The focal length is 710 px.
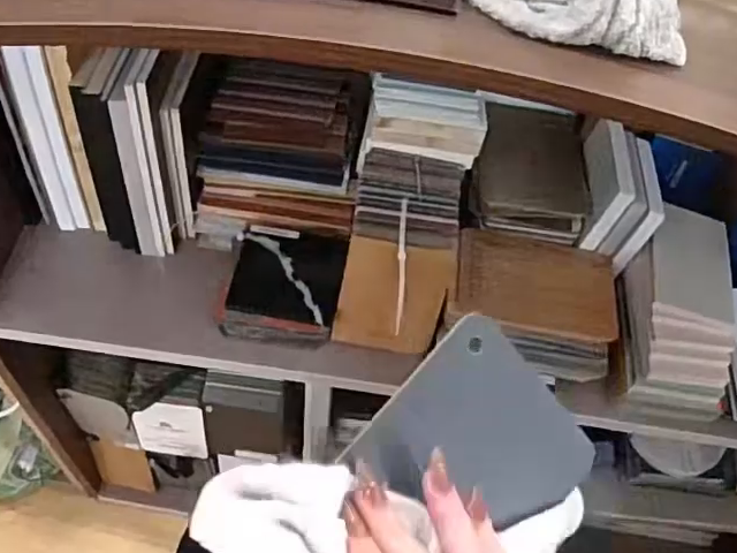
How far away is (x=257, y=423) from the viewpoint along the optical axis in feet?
2.929

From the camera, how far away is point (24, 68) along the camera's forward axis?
55.7 centimetres

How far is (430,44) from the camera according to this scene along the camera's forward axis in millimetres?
371

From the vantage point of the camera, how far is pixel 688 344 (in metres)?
0.619

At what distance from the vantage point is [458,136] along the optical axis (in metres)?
0.629

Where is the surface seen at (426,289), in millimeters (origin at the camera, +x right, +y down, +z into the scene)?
(51, 11, 628)

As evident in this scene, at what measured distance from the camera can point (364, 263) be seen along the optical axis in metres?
0.611

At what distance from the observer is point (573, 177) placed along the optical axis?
2.317ft

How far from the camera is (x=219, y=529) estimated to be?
0.810 feet

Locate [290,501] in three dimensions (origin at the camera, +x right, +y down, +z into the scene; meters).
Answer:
(-0.029, 0.084, 0.255)

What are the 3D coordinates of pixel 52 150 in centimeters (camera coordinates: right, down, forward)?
(-30.3, -13.2, 63.5)

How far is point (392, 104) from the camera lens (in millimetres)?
610
